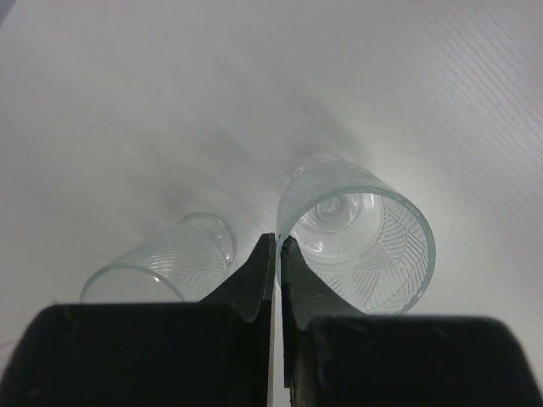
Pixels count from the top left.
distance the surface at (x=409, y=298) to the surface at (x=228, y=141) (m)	0.172
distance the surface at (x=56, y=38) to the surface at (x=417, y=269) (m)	0.307
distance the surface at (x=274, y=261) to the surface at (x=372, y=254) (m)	0.093
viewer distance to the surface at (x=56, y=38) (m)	0.258
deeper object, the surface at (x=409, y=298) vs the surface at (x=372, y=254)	surface at (x=372, y=254)
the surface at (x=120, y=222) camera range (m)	0.293
